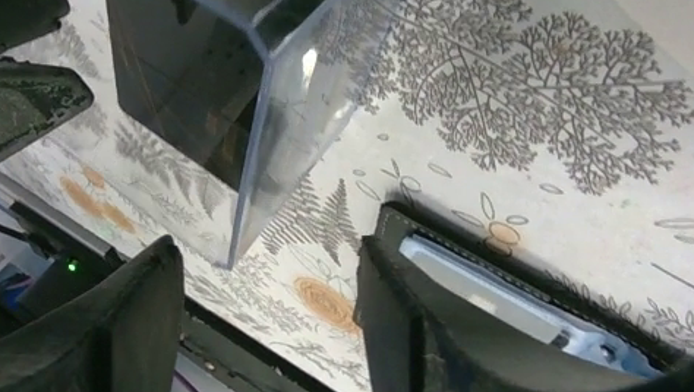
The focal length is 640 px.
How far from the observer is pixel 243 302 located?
0.38 meters

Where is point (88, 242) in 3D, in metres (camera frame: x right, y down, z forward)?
(-0.215, 0.038, 0.507)

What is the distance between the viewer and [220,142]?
0.16m

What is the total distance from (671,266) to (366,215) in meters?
0.10

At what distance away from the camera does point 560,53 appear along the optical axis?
14.2cm

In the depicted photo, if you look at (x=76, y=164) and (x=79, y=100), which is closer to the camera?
(x=79, y=100)

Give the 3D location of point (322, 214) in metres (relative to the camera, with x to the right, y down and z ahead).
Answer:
(-0.010, 0.007, 0.251)

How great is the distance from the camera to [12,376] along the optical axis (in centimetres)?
6.4

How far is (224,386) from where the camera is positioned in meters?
0.58

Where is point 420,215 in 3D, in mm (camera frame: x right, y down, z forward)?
(24, 6, 215)

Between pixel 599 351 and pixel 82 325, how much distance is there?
6.42 inches

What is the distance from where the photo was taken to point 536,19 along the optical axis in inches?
5.46

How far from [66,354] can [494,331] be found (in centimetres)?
5.7

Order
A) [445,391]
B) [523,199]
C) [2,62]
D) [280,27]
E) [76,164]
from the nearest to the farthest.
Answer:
[445,391]
[280,27]
[2,62]
[523,199]
[76,164]

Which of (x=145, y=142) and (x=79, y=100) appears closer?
(x=79, y=100)

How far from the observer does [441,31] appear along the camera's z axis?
0.15m

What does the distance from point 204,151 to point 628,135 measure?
0.10 metres

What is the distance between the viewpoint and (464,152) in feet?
0.59

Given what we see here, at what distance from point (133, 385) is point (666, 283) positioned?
0.14 m

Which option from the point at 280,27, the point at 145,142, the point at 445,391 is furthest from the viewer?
the point at 145,142

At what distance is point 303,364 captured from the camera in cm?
40.2

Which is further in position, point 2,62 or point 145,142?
point 145,142

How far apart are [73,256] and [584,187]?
1.510 feet
